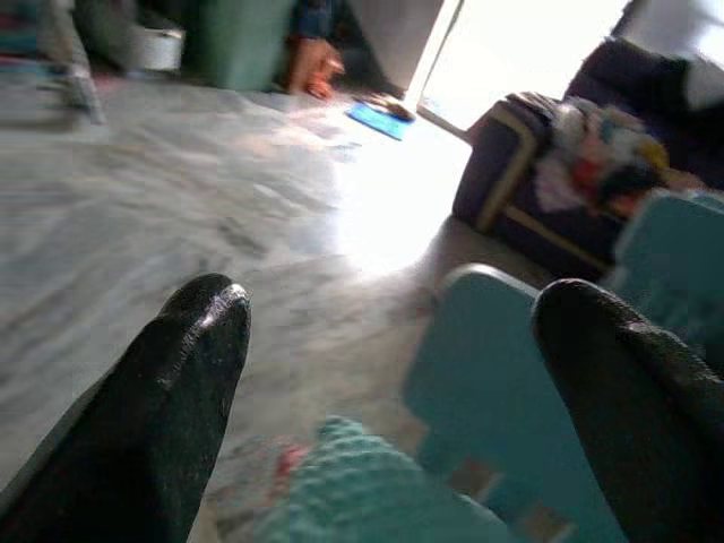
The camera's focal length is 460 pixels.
depth check: the pillow at column 362, row 493 beyond the point at column 678, row 397?

yes

depth of the point at column 631, row 256
Roughly is fine.

approx. 103 cm

How far into the scene is the point at column 310, row 393, counting from the camera? Roughly is fine.

approx. 105 cm

